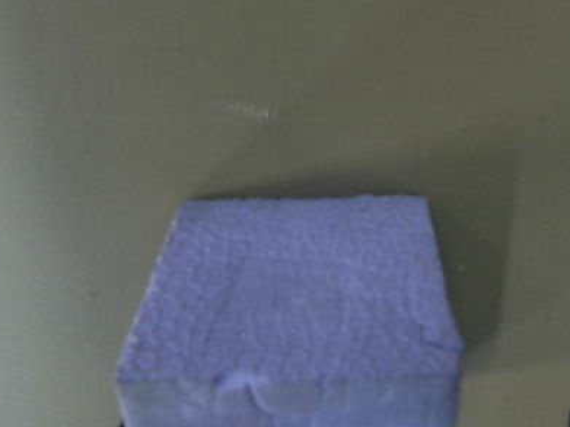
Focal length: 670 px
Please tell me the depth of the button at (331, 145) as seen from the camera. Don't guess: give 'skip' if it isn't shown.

skip

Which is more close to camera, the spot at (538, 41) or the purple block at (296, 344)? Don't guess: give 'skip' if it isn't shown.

the purple block at (296, 344)

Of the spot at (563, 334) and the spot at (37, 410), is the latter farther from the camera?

yes

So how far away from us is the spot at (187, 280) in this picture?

5in

